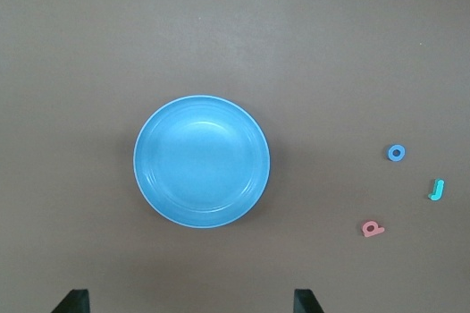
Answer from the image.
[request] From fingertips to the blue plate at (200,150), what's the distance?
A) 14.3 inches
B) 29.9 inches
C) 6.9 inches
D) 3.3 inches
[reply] A)
